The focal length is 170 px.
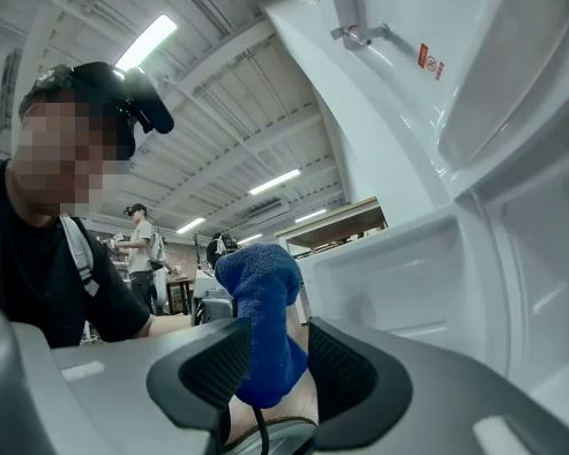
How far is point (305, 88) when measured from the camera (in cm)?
235.6

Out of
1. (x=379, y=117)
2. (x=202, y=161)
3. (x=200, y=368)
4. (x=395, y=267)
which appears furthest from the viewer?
(x=202, y=161)

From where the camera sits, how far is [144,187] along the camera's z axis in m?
3.243

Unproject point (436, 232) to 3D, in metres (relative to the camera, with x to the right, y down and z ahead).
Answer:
(0.219, 0.005, 0.207)

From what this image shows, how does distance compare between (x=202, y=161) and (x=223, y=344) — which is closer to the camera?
(x=223, y=344)

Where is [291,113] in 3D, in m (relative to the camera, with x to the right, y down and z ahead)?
(0.125, -1.990, 2.789)

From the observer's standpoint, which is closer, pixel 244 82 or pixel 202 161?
pixel 244 82

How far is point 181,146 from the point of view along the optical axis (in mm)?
2708

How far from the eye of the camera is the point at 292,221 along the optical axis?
501.4 cm

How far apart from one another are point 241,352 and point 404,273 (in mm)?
273

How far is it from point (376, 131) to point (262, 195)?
13.833 feet

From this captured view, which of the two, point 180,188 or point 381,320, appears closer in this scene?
point 381,320

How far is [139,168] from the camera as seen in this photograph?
8.957 ft

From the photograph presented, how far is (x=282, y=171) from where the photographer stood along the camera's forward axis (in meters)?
4.139

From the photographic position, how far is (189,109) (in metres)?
2.131

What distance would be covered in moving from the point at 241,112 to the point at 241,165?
1.187 meters

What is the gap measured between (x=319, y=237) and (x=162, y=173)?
11.257 ft

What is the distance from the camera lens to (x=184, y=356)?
48 mm

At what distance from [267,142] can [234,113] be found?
0.759m

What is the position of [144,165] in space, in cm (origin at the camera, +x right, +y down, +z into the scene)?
(-265.5, -120.7, 274.2)

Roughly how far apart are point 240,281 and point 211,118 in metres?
3.083

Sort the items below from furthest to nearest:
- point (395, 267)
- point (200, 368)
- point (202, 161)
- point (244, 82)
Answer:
point (202, 161)
point (244, 82)
point (395, 267)
point (200, 368)

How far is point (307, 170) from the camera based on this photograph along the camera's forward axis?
13.788 feet
